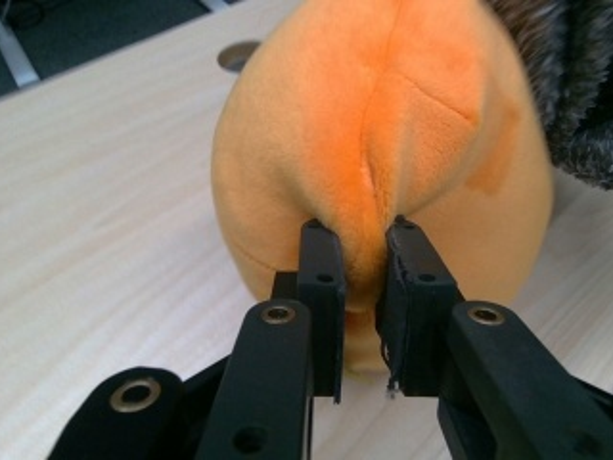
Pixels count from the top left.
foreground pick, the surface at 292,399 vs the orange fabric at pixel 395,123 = the surface at 292,399
